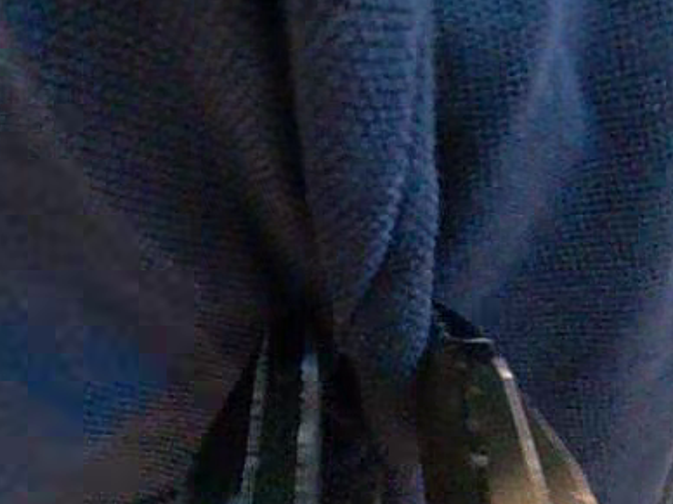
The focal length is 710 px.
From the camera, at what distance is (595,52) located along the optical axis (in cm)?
9.8

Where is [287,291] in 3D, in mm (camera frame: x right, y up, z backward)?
(-6, -5, -90)

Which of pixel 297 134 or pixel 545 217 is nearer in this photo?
pixel 297 134

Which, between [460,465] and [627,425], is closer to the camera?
[460,465]

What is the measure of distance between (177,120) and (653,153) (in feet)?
0.228

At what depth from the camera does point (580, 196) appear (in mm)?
105

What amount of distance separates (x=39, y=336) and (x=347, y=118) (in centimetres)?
6.4

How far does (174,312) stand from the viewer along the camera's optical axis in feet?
0.312

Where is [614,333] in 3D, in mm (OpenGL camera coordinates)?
(44, -13, -115)

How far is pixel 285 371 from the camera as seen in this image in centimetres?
7.7

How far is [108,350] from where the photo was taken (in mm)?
101

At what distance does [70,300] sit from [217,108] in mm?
42

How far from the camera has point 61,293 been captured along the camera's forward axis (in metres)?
0.098

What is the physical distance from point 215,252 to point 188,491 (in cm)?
3.0

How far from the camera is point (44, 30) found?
2.57 inches

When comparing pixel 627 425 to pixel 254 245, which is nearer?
pixel 254 245

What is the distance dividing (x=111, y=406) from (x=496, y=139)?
0.222 ft

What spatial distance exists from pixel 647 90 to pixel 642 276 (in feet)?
0.095

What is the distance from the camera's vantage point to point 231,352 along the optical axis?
9.7 centimetres

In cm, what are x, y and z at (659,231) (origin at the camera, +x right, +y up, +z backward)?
(4.9, 0.3, -10.9)

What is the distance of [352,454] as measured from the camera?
9.6 centimetres
